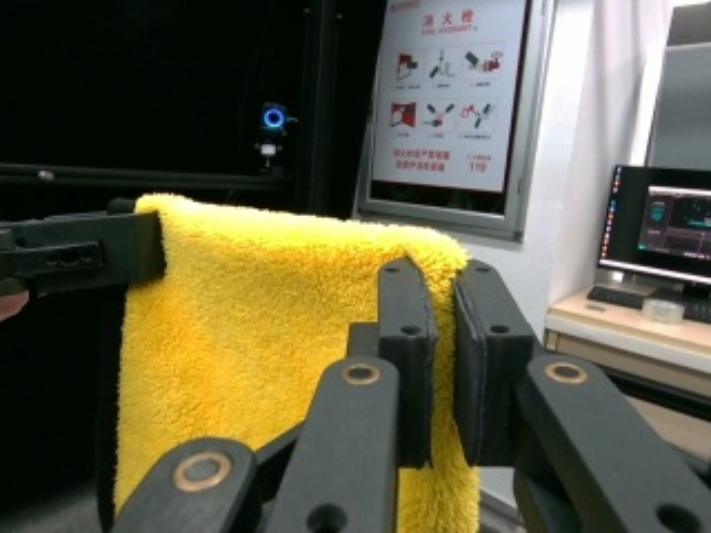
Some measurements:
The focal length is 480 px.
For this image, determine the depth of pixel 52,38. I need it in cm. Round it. I'd estimate 107 centimetres.
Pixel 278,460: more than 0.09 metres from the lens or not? No
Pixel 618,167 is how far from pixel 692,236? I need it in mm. The distance is about 323 millimetres.
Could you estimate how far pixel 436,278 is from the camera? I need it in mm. Estimated at 110 millimetres.
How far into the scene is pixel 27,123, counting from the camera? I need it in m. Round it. Depth: 1.07 metres.
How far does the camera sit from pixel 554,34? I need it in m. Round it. It's about 1.27 metres away.
